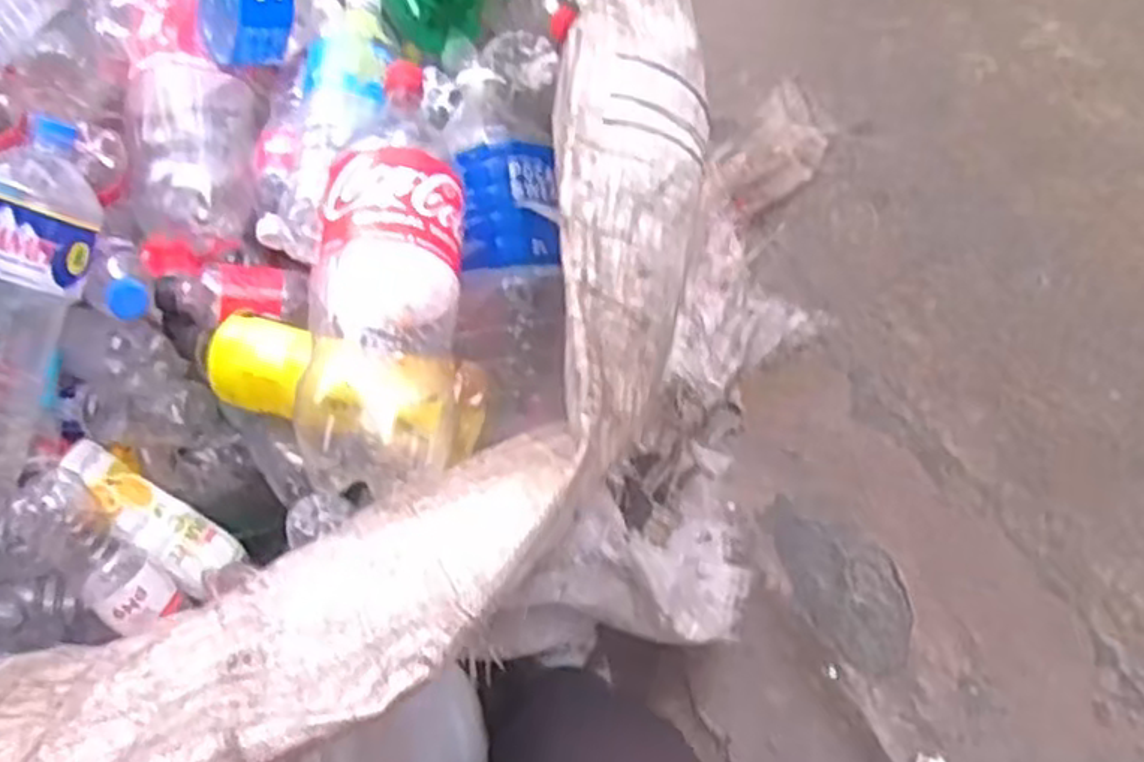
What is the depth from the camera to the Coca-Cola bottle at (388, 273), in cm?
71.6
